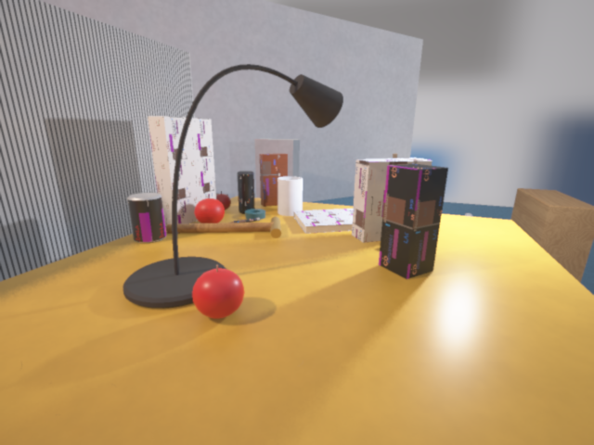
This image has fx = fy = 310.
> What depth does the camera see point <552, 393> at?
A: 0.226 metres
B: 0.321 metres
B
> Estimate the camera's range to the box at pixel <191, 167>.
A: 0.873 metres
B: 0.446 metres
A
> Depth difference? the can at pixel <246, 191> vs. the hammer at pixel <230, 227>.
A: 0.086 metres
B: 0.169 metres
B
